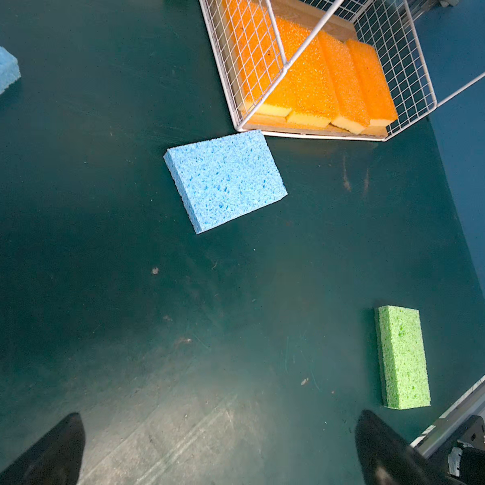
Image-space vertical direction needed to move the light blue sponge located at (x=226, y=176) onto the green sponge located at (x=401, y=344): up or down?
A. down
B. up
A. down
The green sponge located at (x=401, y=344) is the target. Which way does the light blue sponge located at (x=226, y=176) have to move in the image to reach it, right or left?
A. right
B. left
A. right
